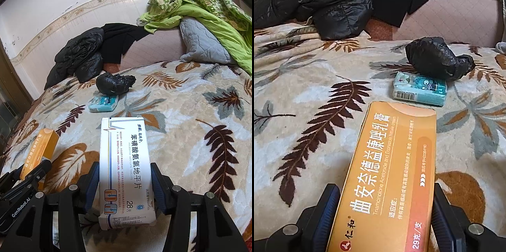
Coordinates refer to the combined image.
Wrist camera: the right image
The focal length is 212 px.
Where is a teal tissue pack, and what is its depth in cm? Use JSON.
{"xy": [419, 89], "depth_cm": 29.3}
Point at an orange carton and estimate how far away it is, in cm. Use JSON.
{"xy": [384, 190], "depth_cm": 10.2}
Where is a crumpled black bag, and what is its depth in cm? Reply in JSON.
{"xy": [436, 56], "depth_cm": 28.3}
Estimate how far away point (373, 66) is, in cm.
39.9
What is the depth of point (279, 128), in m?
0.230
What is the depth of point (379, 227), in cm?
8.9
